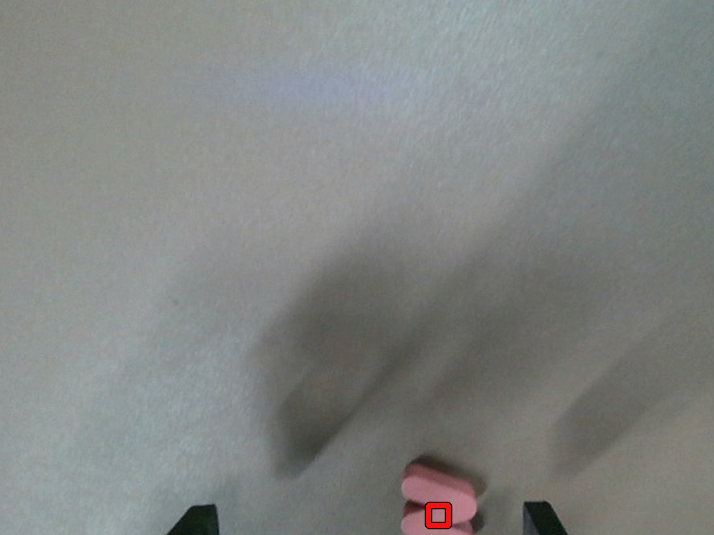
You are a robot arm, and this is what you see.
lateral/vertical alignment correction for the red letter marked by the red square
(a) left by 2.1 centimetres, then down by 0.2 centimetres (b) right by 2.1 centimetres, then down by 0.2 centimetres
b
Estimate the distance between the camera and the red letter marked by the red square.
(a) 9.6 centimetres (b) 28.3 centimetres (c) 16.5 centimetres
c
